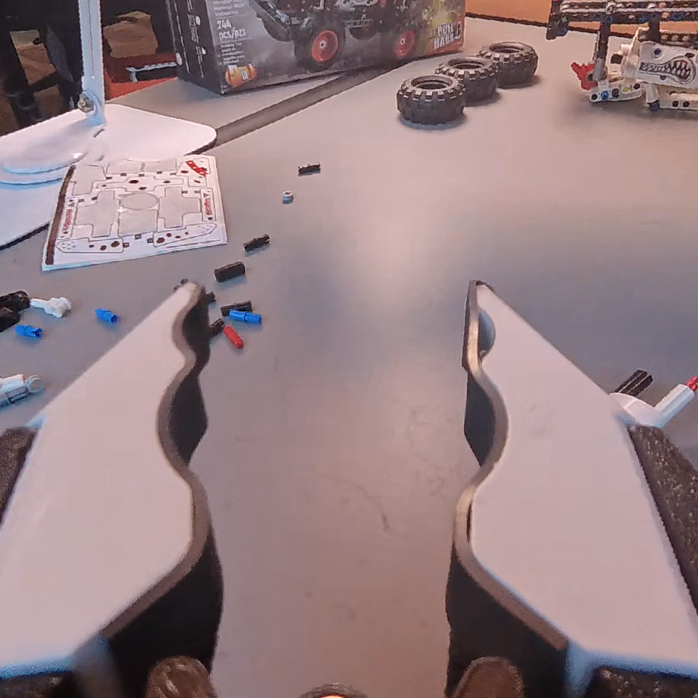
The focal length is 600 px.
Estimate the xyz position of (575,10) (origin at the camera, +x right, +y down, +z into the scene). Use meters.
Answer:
(0.178, -0.266, 0.475)

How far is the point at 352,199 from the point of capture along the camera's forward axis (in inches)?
15.79

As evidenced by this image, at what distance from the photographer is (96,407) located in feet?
0.313

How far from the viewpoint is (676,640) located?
0.064 metres

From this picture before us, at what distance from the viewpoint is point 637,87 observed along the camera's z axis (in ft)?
1.618

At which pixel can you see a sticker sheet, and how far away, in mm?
(136, 211), 386 mm

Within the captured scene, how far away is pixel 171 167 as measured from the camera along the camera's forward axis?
440mm

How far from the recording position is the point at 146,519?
3.02 inches

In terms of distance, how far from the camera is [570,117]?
1.607 ft

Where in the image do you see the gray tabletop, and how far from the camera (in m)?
[640, 258], 0.332 m

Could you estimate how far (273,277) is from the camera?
0.334 metres
